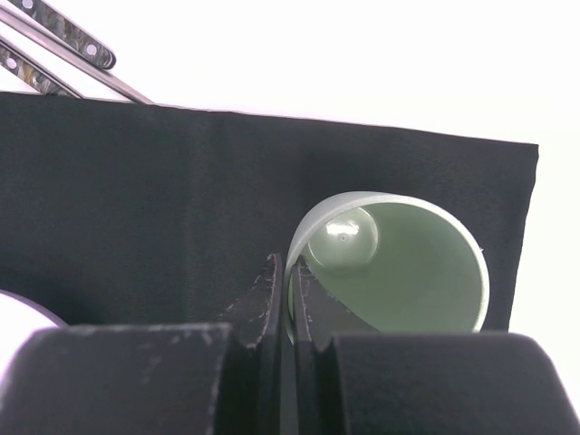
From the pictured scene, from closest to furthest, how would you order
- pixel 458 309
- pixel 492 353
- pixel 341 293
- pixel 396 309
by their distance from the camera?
pixel 492 353 < pixel 458 309 < pixel 396 309 < pixel 341 293

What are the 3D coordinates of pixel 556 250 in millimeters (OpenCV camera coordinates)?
(177, 19, 232)

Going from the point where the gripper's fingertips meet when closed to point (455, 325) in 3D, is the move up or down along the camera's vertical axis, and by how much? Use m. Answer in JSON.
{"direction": "down", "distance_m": 0.024}

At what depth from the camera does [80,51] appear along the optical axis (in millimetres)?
215

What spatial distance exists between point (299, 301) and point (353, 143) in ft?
0.499

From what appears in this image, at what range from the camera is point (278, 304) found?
0.094 m

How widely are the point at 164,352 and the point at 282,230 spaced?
20.0 centimetres

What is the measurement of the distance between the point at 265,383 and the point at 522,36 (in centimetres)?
25.9

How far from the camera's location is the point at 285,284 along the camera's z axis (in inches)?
5.03

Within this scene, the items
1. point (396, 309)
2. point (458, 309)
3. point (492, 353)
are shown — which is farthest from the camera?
point (396, 309)

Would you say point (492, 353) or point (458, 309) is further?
point (458, 309)

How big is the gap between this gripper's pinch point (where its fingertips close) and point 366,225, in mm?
77

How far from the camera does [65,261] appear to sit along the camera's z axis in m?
0.237

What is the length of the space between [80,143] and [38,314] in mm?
111

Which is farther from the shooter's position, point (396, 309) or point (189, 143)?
point (189, 143)

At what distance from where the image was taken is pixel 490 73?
0.722 feet

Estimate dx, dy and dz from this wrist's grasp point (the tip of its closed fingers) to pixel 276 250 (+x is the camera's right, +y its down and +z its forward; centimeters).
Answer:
(-0.8, 0.1, 8.4)

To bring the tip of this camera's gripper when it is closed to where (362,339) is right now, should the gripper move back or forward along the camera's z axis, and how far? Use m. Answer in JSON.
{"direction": "back", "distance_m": 0.117}

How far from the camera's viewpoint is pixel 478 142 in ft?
0.728

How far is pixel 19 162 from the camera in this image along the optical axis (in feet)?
0.744

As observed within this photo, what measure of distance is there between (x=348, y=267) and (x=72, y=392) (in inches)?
7.58

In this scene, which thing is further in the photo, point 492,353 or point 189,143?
point 189,143

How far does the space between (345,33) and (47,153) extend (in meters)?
0.204

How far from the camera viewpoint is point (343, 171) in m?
0.226

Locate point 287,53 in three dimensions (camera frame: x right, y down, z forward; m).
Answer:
(-0.002, -0.105, 0.220)

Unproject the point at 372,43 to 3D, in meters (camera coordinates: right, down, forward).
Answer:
(0.051, -0.111, 0.218)

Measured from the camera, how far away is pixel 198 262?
236 mm
